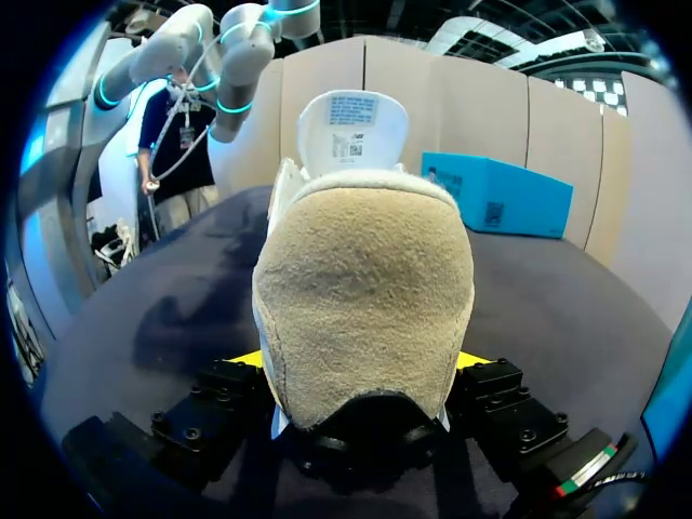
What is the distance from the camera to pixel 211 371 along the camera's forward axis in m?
0.06

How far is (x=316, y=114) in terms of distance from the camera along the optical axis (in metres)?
0.12

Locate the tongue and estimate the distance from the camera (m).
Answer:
[351, 129], 0.139 m

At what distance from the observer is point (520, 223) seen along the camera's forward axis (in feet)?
1.25

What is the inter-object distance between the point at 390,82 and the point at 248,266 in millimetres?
1742

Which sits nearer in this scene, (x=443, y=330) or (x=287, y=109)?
(x=443, y=330)

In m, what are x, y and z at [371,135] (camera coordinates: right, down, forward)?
(0.007, -0.094, 0.145)

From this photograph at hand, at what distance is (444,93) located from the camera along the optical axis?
1361 mm

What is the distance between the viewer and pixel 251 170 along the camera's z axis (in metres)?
1.74

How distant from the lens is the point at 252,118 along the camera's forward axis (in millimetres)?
1504

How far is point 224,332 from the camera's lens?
0.15 m

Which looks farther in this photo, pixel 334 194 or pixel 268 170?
pixel 268 170

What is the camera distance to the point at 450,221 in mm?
60

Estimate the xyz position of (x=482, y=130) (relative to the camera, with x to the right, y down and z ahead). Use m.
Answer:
(1.003, -1.122, 1.442)

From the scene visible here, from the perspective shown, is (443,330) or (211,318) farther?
(211,318)

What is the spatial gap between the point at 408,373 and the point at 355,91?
16.2 centimetres

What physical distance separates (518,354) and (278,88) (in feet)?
7.28

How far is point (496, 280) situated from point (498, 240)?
0.535 feet
